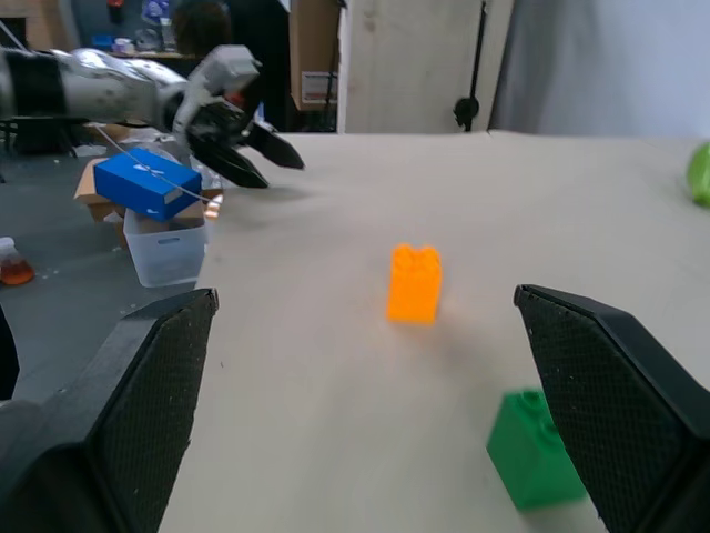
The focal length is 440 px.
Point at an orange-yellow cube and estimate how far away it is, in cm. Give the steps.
Location: (415, 285)
Edges: (411, 321), (418, 250)
Size in pixels = sqrt((418 - 411)**2 + (321 - 250)**2) = 71 px
Physical size ~ 4.5 cm
Depth = focal length * physical size / size in pixels = 440 * 4.5 / 71 = 27.9 cm
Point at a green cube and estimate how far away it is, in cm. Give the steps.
Location: (530, 460)
Edges: (503, 396), (551, 504)
Size in pixels = sqrt((551 - 503)**2 + (504 - 396)**2) = 118 px
Physical size ~ 4.9 cm
Depth = focal length * physical size / size in pixels = 440 * 4.9 / 118 = 18.3 cm
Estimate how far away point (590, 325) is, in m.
0.075
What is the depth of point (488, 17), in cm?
114.5
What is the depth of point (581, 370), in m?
0.077
